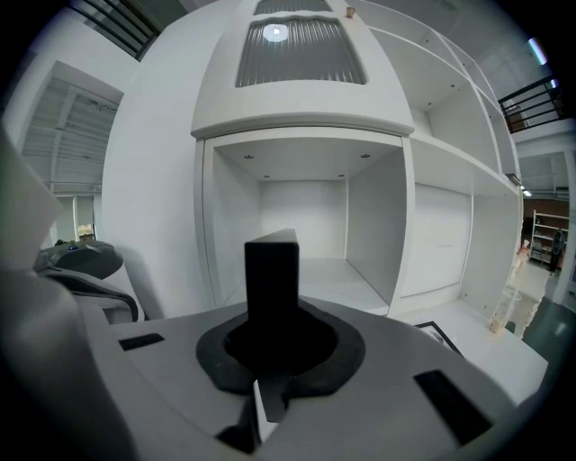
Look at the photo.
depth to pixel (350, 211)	34.9 centimetres
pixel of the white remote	not in the image
